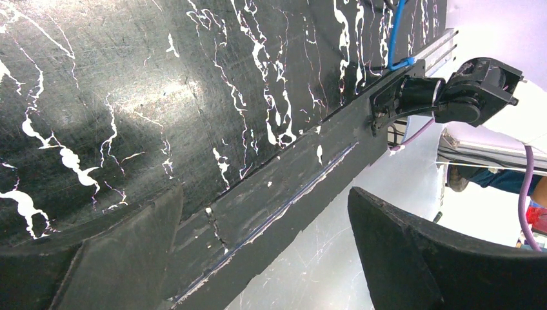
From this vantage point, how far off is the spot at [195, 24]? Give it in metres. Somewhere near 0.208 metres.
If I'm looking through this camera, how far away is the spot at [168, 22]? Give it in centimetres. Maybe 19.5 centimetres.
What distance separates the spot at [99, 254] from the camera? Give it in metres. It's about 0.077 metres away.
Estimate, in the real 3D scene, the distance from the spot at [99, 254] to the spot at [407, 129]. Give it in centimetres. Roughly 56.5 centimetres in a straight line.
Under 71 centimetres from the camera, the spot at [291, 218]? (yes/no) Yes.
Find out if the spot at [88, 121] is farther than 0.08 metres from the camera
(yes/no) Yes.
